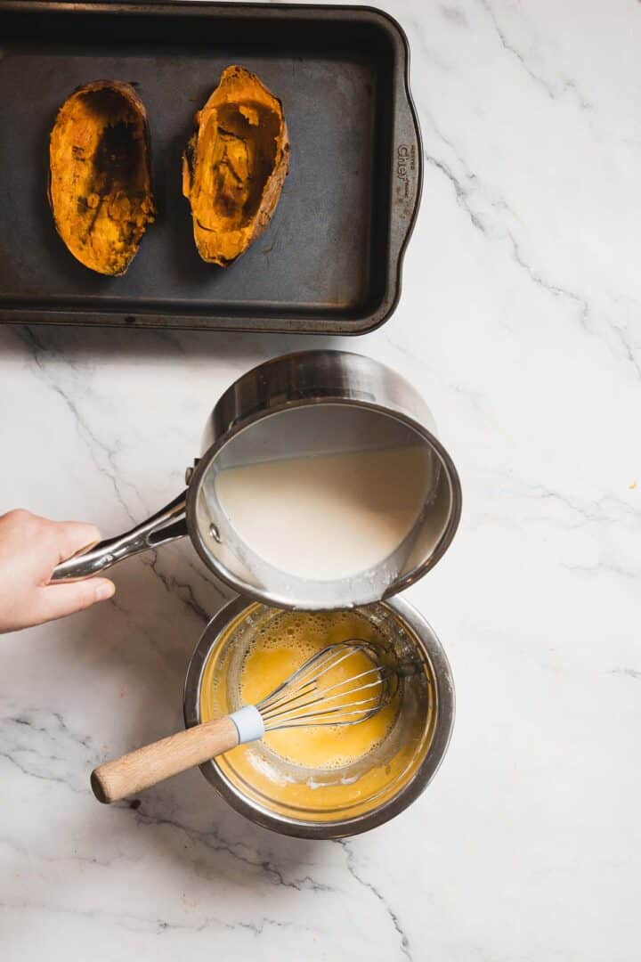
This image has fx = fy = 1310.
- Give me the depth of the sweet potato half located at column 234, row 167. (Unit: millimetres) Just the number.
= 976
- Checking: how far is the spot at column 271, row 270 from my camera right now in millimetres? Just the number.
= 984
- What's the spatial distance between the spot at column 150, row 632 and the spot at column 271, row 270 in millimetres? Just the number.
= 291
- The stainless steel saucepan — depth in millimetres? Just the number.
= 877
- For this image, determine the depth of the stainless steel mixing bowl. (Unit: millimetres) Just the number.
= 952
